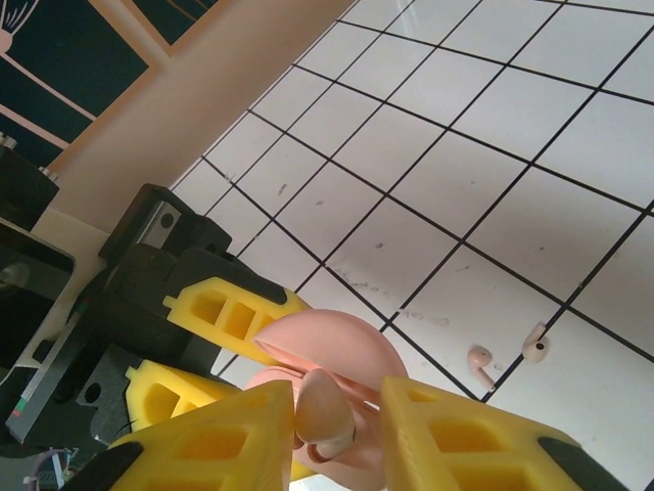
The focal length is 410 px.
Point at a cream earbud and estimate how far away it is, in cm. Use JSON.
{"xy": [480, 357], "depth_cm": 31.7}
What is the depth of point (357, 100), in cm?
52.2
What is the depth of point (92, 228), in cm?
14.2
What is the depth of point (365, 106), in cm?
51.0
